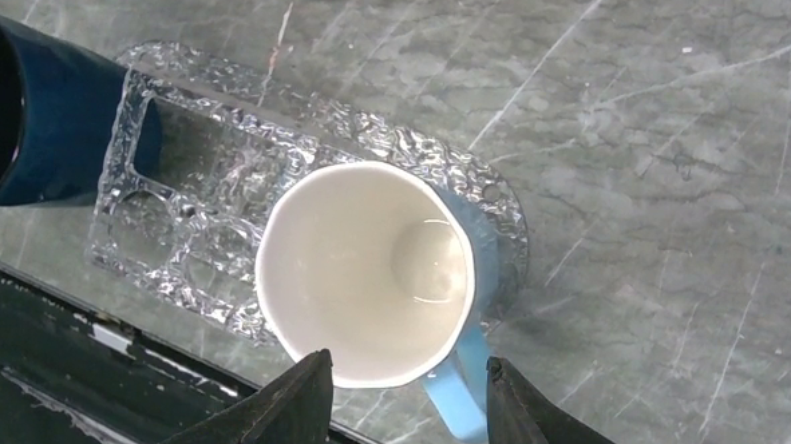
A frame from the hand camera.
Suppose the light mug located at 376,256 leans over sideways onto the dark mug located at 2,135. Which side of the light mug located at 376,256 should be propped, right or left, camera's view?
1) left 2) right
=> 1)
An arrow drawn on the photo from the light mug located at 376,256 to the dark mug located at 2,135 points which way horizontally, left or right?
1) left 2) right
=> 1)
